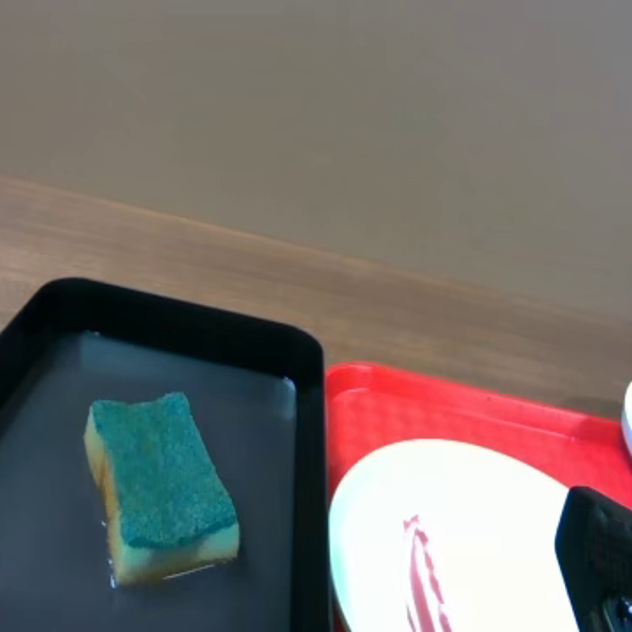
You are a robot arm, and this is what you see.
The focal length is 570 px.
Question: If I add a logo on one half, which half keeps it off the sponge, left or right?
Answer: right

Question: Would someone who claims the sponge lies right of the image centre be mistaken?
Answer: yes

